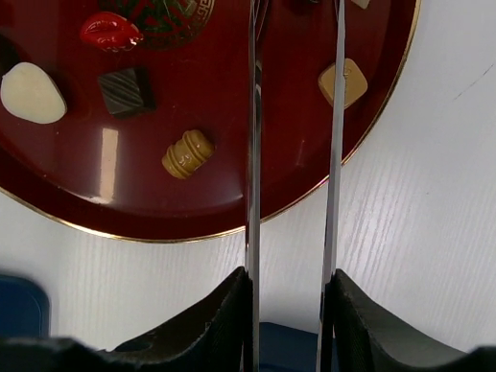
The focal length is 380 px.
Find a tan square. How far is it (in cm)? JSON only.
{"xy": [355, 79], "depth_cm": 22.6}
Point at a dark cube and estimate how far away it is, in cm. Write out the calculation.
Position in the image: (127, 90)
Endpoints: (104, 98), (150, 87)
Apparent size = √((150 − 104)² + (98 − 87)²) = 47 px
Real size ≈ 2.7 cm
Distance from the camera = focal length × real size / apparent size = 380 × 2.7 / 47 = 21.8 cm
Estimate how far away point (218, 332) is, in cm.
8.8
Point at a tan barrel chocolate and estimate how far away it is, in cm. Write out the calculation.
Position in the image: (184, 157)
Endpoints: (167, 171), (205, 138)
Apparent size = √((205 − 167)² + (171 − 138)²) = 50 px
Real size ≈ 3.2 cm
Distance from the camera = focal length × real size / apparent size = 380 × 3.2 / 50 = 24.3 cm
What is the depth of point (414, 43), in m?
0.234
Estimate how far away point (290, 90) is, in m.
0.236
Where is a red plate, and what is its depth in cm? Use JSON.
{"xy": [88, 170], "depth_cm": 24.3}
